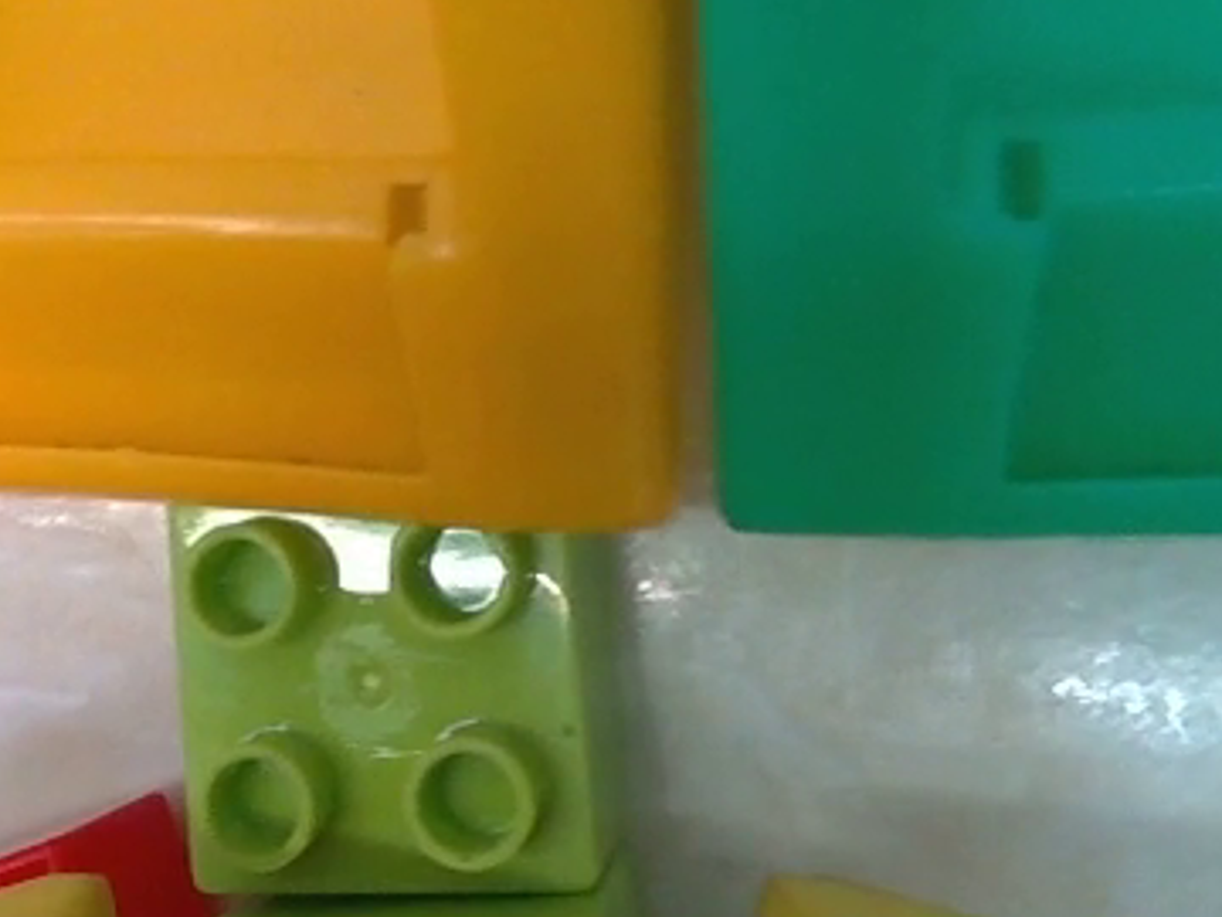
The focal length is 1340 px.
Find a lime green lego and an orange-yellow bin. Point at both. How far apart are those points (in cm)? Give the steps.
Lime green lego: at (402, 711), depth ~ 9.8 cm
Orange-yellow bin: at (1, 49), depth ~ 12.8 cm
Offset in the image plane ~ 6.9 cm
Depth offset = 12.8 - 9.8 = 3.0 cm
Distance = sqrt(offset in the image plane**2 + depth offset**2) = sqrt(6.9**2 + 3.0**2) = 7.5 cm
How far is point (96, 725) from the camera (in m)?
0.13
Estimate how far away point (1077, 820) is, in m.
0.10
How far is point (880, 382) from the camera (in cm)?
6.9
